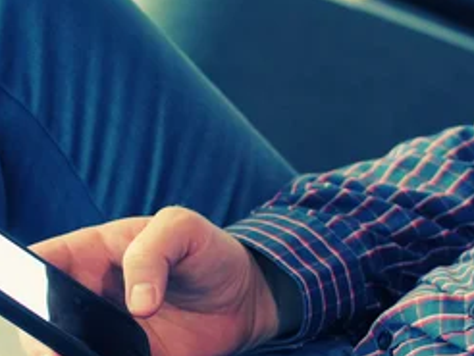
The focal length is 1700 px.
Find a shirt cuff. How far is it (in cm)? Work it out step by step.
Location: (307, 268)
Edge pixels: (268, 208), (340, 322)
Apparent size = √((340 - 268)² + (322 - 208)²) = 135 px
Actual size ≈ 7.2 cm
Depth = focal length × actual size / apparent size = 1700 × 7.2 / 135 = 90.7 cm
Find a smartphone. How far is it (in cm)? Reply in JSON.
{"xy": [52, 306], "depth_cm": 79.9}
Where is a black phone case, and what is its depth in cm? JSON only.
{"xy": [43, 326], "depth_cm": 78.4}
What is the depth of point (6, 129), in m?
0.914
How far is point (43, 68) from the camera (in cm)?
91.4
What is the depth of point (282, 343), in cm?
92.5
